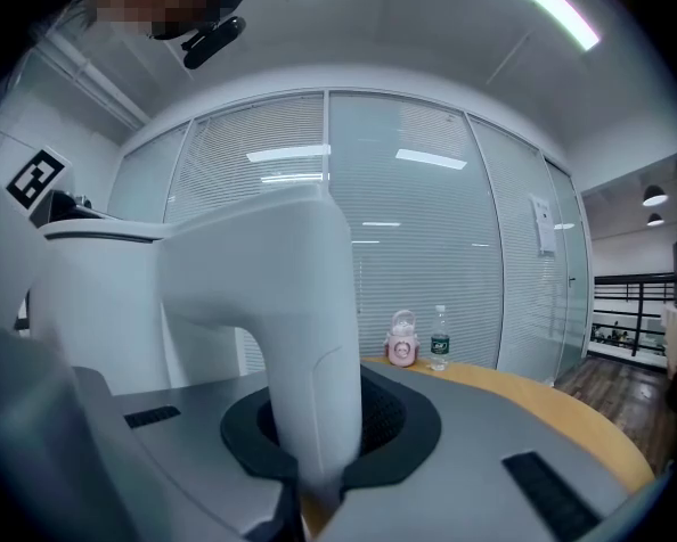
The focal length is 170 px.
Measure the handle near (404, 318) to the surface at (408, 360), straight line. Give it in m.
around 0.150 m
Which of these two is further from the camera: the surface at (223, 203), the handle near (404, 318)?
the surface at (223, 203)
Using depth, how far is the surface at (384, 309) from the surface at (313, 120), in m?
around 1.148 m
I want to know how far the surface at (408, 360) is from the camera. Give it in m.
around 0.537 m
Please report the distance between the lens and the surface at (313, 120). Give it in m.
around 0.832 m
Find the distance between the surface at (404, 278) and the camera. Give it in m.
around 0.790 m
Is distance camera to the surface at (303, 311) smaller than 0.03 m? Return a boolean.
false
